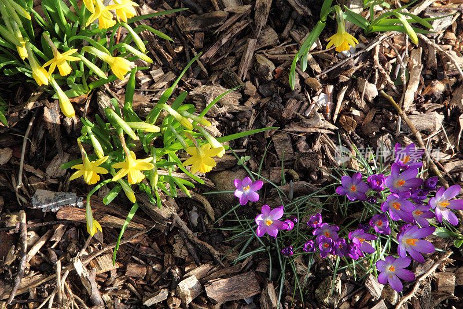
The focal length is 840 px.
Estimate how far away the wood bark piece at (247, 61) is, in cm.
115.0
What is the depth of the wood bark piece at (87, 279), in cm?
107.5
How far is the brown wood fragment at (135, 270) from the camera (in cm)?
110.0
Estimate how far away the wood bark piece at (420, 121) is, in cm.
116.8
